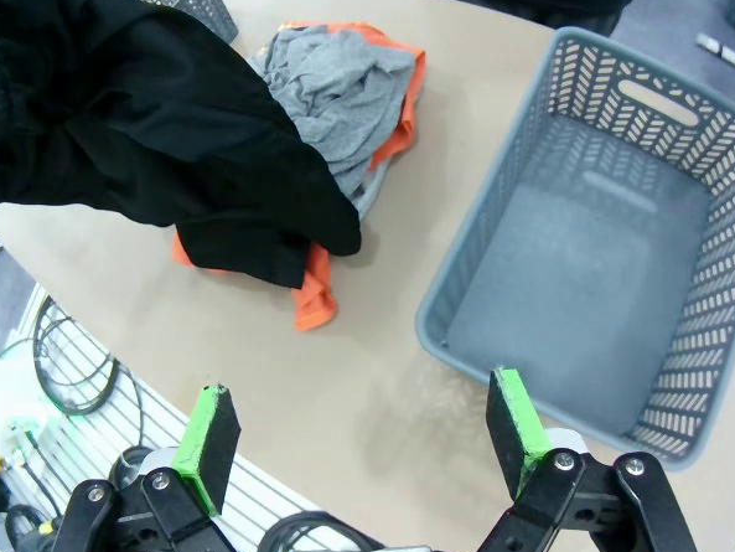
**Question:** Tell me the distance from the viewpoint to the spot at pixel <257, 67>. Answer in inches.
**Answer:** The spot at pixel <257, 67> sits about 16.4 in away.

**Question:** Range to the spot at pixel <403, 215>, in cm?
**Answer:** The spot at pixel <403, 215> sits about 44.6 cm away.

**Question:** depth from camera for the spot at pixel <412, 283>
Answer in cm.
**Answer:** That's 42.7 cm.

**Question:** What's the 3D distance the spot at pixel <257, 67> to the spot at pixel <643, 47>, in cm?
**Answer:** Best guess: 166.1 cm.

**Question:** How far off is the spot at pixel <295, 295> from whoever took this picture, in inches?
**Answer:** Maybe 17.1 in.

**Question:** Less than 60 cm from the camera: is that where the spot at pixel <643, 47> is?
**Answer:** No

